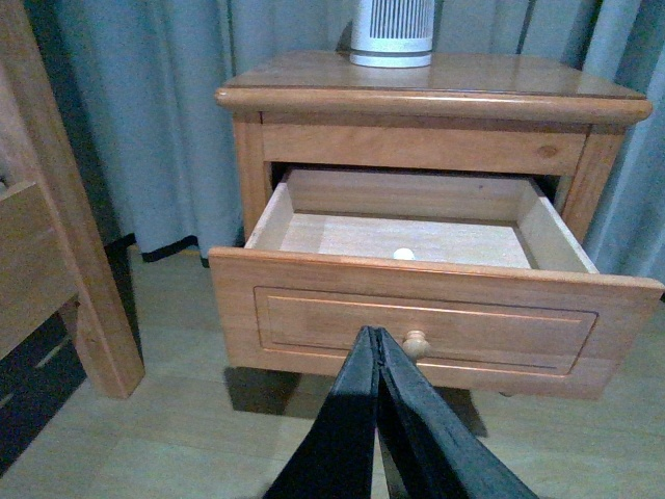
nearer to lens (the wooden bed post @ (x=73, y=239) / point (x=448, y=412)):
point (x=448, y=412)
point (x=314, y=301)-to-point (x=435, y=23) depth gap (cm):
35.1
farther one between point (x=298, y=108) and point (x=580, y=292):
point (x=298, y=108)
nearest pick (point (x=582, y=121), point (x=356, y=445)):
point (x=356, y=445)
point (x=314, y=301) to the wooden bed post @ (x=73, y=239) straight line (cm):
35.1
